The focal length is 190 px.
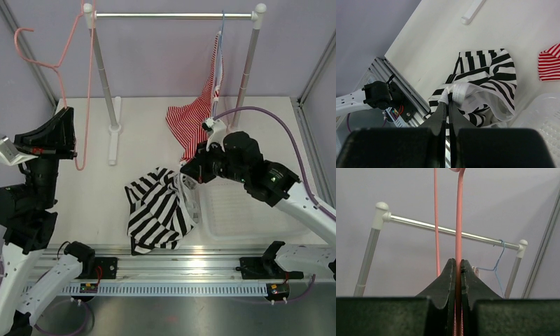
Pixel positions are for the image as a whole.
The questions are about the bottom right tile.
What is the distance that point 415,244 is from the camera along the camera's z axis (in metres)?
0.734

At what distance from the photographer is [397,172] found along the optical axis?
640 mm

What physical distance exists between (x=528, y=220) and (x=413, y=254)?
1.934 ft

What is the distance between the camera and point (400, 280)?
758 millimetres

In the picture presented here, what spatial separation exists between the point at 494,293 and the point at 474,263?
2.621ft

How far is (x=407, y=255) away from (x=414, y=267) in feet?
0.179

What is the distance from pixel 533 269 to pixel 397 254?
2.439ft

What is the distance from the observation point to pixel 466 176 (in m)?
0.732

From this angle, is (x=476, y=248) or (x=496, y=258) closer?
(x=476, y=248)

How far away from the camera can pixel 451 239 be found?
2.587 feet

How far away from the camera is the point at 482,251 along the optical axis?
0.870 metres

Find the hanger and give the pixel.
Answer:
[459,209]

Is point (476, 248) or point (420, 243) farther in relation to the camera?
point (476, 248)

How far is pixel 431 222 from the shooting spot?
29.21 inches

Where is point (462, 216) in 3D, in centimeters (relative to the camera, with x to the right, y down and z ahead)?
(6.1, -14.6, 77.9)

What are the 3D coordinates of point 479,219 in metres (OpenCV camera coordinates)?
(0.136, -0.142, 0.814)

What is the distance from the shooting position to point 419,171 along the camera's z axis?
26.22 inches

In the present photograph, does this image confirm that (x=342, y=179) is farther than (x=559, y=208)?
No
